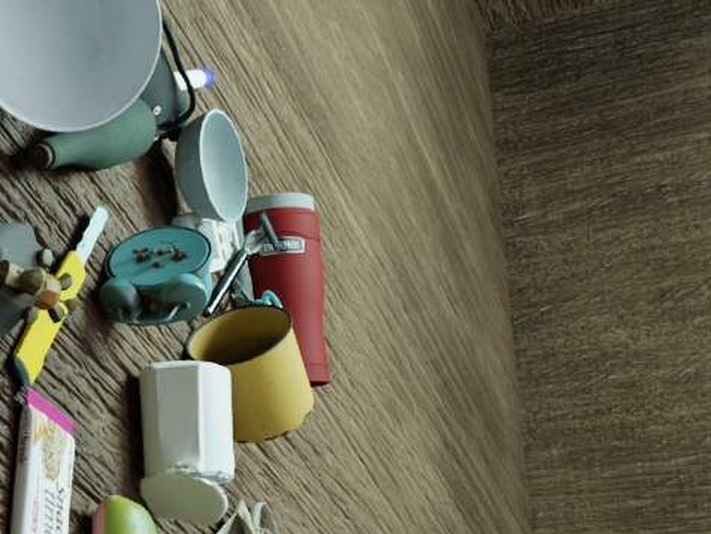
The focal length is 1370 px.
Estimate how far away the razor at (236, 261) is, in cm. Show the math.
Edges: (269, 218), (202, 315)
Real size across the line of sight ~ 11.4 cm
Size in pixels = sqrt((269 - 202)**2 + (315 - 218)**2) = 118 px
Depth = focal length * real size / size in pixels = 1370 * 11.4 / 118 = 132.4 cm
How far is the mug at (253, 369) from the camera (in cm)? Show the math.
Edges: (230, 310), (273, 439)
Real size across the line of sight ~ 12.7 cm
Size in pixels = sqrt((273 - 230)**2 + (439 - 310)**2) = 136 px
Depth = focal length * real size / size in pixels = 1370 * 12.7 / 136 = 127.9 cm
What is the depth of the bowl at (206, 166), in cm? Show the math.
Edges: (210, 109), (228, 222)
Real size across the line of sight ~ 10.7 cm
Size in pixels = sqrt((228 - 210)**2 + (222 - 109)**2) = 114 px
Depth = focal length * real size / size in pixels = 1370 * 10.7 / 114 = 128.6 cm
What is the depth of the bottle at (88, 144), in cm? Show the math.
Edges: (33, 163), (156, 114)
Real size across the line of sight ~ 10.3 cm
Size in pixels = sqrt((156 - 33)**2 + (163 - 114)**2) = 132 px
Depth = focal length * real size / size in pixels = 1370 * 10.3 / 132 = 106.9 cm
